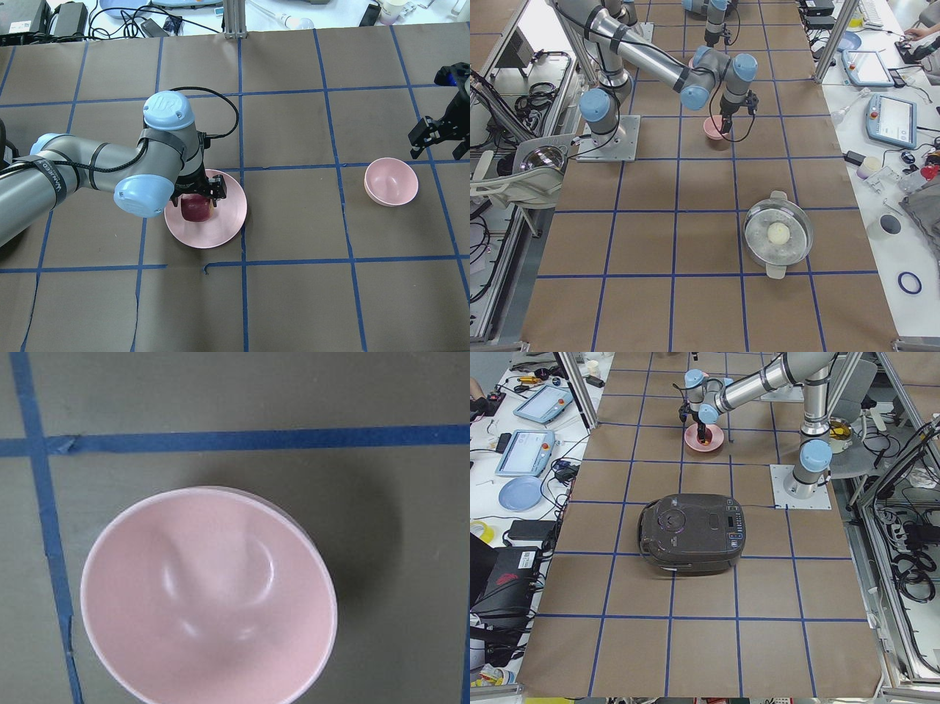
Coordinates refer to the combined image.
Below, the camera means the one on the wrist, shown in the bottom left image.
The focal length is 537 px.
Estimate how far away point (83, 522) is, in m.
0.295
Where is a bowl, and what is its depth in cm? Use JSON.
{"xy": [208, 604], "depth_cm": 29.9}
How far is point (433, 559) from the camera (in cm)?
28.5
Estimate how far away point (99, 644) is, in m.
0.258
